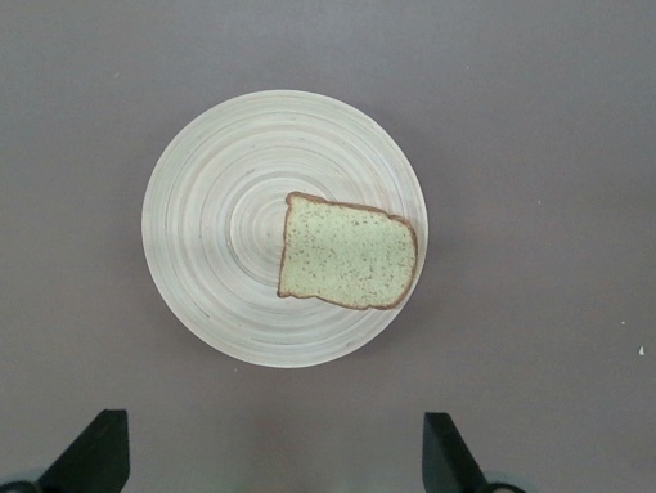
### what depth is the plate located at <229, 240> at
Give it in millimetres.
543

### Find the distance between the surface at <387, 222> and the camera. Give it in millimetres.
503

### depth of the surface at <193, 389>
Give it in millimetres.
604

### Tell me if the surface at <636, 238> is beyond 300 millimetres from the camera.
Yes.

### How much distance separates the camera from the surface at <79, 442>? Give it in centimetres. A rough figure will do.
13

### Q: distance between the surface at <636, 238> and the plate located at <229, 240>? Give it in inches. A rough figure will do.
18

